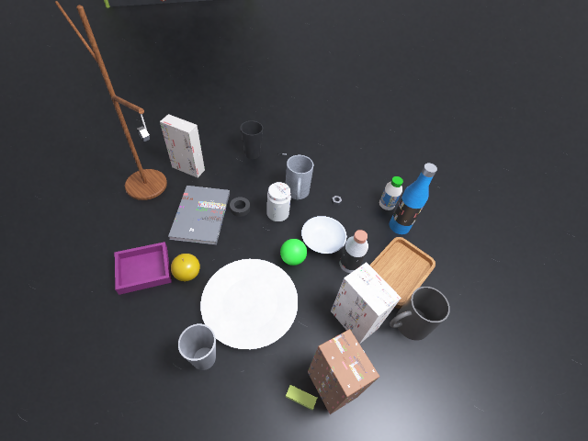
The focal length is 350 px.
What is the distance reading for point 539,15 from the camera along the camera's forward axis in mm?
2025

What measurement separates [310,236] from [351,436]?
469mm

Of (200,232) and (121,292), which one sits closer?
(121,292)

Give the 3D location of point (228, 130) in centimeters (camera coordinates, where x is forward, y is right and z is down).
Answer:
(119.8, -22.4, -30.6)

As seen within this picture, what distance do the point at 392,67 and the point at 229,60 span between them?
2.322 feet

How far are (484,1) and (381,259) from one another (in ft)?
6.671

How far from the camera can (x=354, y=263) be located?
2.818 feet

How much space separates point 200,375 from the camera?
726 mm

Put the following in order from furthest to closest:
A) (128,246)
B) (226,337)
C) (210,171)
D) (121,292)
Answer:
1. (210,171)
2. (128,246)
3. (121,292)
4. (226,337)

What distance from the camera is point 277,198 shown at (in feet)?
2.957

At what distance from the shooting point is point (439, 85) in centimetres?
147.7

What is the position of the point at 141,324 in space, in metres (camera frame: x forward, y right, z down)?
(0.779, -0.339, 0.231)

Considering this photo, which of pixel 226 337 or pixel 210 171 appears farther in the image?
pixel 210 171

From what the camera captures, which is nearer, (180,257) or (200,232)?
(180,257)

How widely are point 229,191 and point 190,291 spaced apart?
31.7 cm

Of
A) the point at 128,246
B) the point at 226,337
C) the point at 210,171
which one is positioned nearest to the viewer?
the point at 226,337

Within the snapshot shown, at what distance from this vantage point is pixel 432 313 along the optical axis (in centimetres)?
81.1

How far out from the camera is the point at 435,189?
43.48 inches

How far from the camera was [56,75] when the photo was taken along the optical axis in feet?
4.304

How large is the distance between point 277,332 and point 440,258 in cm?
48.5

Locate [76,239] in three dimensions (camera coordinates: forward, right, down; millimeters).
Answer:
(897, -555, 48)

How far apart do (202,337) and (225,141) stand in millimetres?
674

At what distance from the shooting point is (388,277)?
0.896 meters
